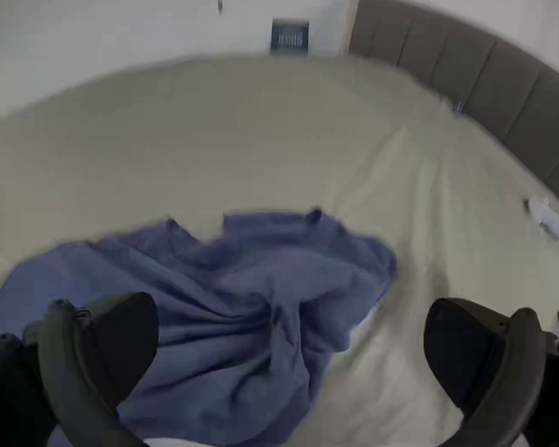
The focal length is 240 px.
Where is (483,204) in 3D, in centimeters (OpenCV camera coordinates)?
(35.0, -1.8, 31.9)

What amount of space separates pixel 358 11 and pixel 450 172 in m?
0.892

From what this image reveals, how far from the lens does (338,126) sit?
0.420 meters

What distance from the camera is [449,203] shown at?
0.319 metres

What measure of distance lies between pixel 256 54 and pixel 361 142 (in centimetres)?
64.6

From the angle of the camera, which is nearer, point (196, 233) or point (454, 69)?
point (196, 233)

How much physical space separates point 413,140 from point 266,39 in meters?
0.779

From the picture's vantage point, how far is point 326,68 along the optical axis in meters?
0.661

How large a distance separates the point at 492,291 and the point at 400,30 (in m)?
0.877

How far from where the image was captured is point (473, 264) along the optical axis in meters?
0.256

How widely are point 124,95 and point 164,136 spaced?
271mm

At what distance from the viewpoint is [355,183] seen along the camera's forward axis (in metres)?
0.330

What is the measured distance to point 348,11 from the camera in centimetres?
77.6

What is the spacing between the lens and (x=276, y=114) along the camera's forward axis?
0.427m

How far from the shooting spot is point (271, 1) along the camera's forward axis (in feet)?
2.186

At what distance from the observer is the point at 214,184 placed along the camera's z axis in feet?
0.997

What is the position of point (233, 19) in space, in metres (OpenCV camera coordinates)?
(-0.193, -0.757, 0.682)

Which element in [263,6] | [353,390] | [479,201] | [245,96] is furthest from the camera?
[263,6]

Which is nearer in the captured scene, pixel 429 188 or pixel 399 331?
pixel 399 331

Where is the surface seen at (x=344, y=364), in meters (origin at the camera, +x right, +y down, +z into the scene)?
(0.056, 0.130, 0.193)

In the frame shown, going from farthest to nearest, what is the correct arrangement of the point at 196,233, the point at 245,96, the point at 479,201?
the point at 245,96
the point at 479,201
the point at 196,233

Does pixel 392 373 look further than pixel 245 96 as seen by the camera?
No

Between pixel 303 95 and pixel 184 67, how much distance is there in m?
0.417
